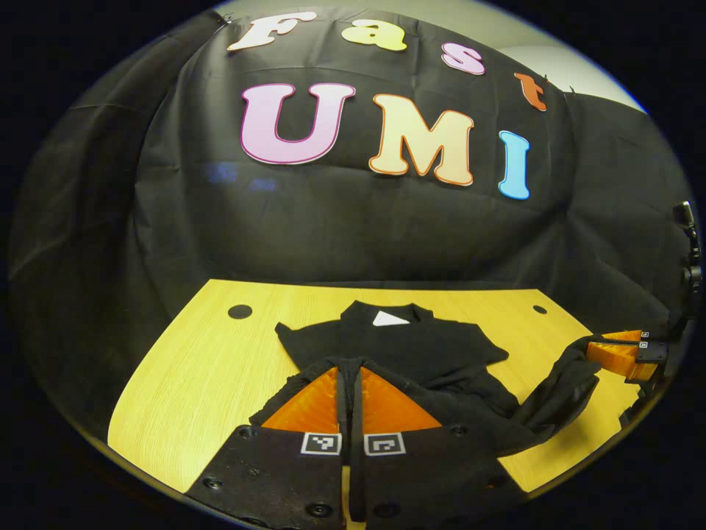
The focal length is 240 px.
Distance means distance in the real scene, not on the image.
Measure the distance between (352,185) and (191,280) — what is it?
24.22 inches

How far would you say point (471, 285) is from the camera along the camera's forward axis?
2.418ft

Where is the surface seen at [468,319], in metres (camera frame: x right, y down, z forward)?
(0.262, 0.141, 0.472)

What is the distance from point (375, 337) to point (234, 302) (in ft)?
0.99

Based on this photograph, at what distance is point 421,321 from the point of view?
43.6cm

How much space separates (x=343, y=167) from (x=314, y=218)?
17.4cm

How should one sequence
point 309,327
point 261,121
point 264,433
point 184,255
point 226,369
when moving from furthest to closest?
1. point 184,255
2. point 261,121
3. point 309,327
4. point 226,369
5. point 264,433

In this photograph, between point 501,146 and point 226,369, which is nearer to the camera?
point 226,369

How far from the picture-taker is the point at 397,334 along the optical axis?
0.39m

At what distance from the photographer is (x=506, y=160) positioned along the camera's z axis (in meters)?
0.56

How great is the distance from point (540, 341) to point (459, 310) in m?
0.23

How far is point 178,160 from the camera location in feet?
1.58

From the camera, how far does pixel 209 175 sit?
51.8 cm

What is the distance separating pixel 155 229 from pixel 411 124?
825mm

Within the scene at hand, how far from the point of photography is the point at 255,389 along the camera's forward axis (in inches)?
9.88

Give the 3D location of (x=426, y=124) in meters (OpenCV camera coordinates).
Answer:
(0.205, -0.446, 0.520)

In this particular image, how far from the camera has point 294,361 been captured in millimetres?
309

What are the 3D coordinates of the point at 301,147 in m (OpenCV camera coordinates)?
(-0.134, -0.347, 0.525)

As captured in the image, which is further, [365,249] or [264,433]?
[365,249]

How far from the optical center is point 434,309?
0.51 m

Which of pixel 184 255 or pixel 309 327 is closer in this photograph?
pixel 309 327

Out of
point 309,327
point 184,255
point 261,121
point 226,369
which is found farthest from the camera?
point 184,255

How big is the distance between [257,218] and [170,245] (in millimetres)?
320
